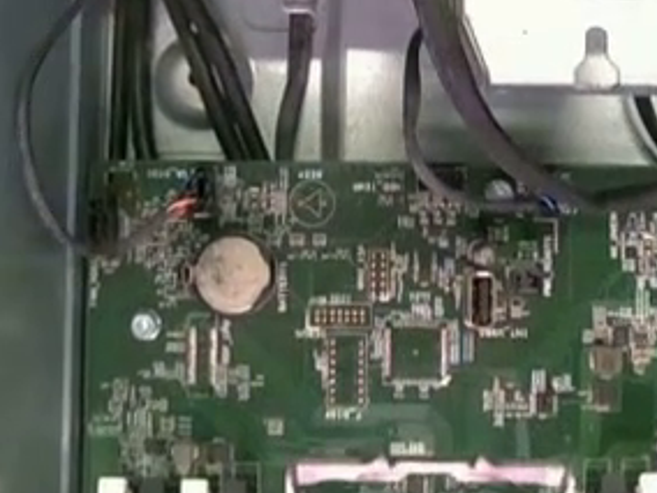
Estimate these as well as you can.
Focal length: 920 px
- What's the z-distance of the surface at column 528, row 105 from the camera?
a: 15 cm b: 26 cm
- b
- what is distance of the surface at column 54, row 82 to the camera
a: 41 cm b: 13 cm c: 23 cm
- c
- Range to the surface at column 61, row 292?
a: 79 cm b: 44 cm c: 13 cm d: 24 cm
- d
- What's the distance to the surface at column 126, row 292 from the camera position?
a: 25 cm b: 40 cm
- a
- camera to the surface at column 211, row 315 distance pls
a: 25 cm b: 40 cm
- a
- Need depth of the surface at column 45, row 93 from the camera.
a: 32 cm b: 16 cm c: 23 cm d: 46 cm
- c
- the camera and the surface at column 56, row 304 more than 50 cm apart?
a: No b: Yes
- a
